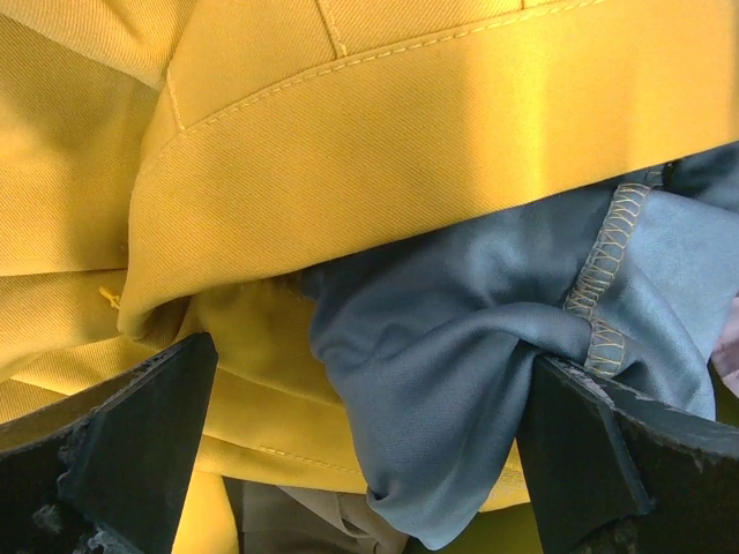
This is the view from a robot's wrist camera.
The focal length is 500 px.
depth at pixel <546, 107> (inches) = 4
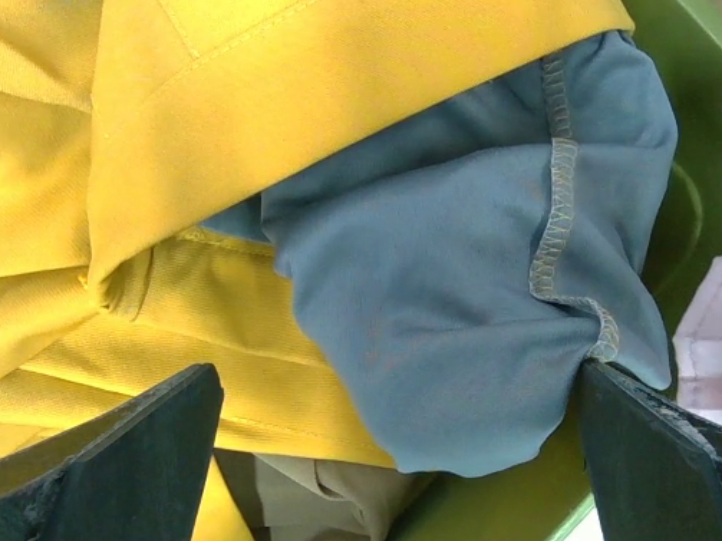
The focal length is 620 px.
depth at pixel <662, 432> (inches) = 4
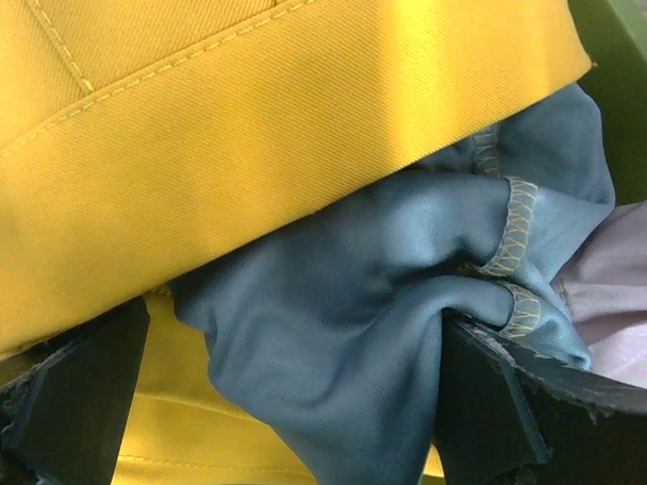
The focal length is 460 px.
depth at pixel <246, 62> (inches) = 3
